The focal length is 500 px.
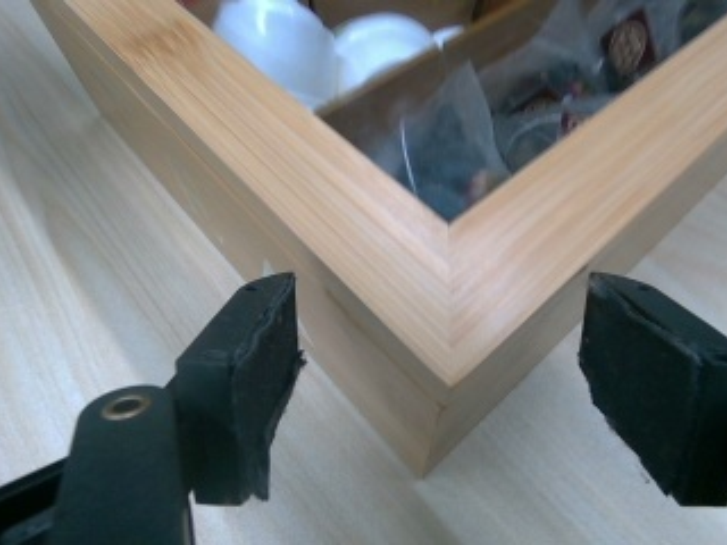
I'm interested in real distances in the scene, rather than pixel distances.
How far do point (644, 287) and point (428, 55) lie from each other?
0.326 ft

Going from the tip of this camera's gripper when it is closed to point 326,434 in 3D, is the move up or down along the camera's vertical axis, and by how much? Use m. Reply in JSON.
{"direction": "down", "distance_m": 0.046}

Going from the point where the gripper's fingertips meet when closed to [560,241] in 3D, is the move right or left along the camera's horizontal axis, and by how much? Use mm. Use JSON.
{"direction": "right", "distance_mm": 22}

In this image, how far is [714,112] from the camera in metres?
0.113

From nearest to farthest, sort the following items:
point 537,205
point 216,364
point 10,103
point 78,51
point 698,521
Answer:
point 216,364 < point 537,205 < point 698,521 < point 78,51 < point 10,103

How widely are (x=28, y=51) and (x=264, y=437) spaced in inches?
11.93

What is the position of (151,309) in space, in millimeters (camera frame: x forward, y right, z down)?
(190, -79, 14)

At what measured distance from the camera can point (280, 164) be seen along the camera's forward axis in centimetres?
10.8

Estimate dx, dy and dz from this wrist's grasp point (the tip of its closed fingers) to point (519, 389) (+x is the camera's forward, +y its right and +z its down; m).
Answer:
(0.054, 0.037, 0.034)

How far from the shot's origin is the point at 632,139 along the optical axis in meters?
0.108

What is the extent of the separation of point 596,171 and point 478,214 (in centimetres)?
3.0

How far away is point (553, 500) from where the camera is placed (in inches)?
5.79

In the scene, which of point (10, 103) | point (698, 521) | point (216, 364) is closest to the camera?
point (216, 364)

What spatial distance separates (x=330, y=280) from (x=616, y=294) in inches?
2.07

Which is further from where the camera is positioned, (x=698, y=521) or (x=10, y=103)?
(x=10, y=103)

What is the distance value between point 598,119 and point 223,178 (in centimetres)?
9.0

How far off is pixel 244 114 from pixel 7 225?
0.514 ft

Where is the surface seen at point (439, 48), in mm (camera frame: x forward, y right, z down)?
(150, 24, -69)

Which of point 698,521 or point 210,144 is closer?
point 210,144

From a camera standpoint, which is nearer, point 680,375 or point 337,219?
point 680,375

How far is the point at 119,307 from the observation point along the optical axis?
0.192m

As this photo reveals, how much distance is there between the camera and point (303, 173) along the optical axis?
106mm

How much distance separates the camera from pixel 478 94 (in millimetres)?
152

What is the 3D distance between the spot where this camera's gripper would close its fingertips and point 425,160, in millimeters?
54

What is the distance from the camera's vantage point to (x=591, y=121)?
0.366 feet

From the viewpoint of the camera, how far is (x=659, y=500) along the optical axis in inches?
5.72

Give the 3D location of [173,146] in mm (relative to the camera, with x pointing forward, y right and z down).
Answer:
(147, -55, -37)
